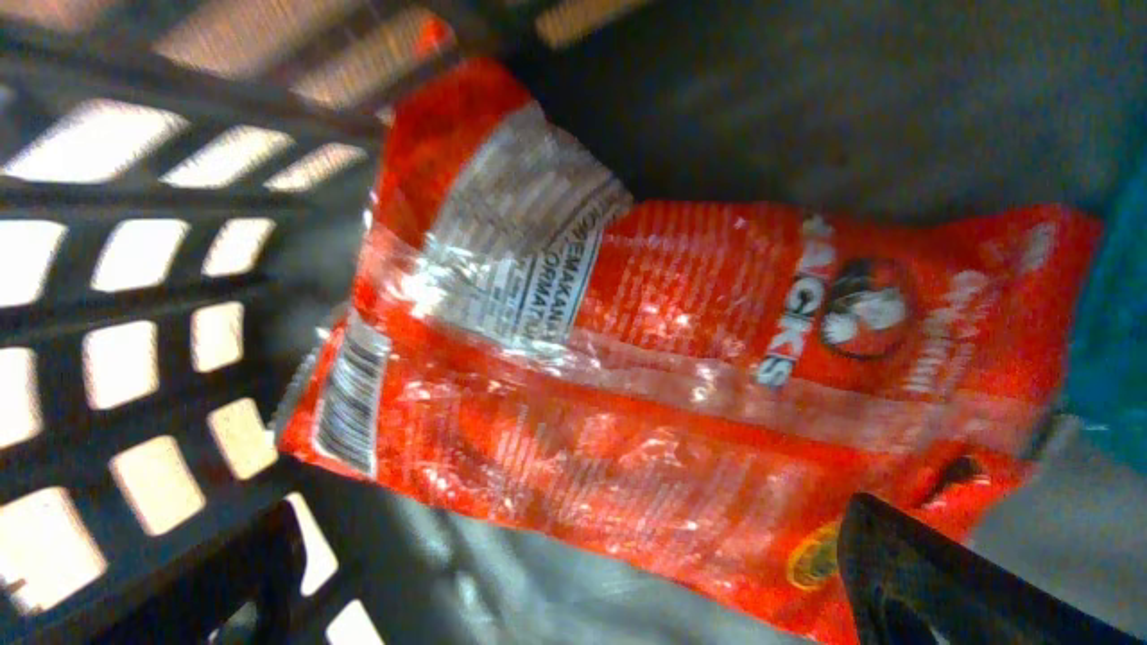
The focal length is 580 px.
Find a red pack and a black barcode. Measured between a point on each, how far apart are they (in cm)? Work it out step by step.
Red pack: pixel (631, 377), depth ~ 10.6 cm
Black barcode: pixel (348, 405), depth ~ 12.4 cm
Difference across the image ~ 5.9 cm
Depth difference = 12.4 - 10.6 = 1.8 cm
Total distance = sqrt(difference across the image**2 + depth difference**2) = sqrt(5.9**2 + 1.8**2) = 6.2 cm
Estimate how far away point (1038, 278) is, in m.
0.107
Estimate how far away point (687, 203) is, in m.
0.101
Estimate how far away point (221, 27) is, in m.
0.071
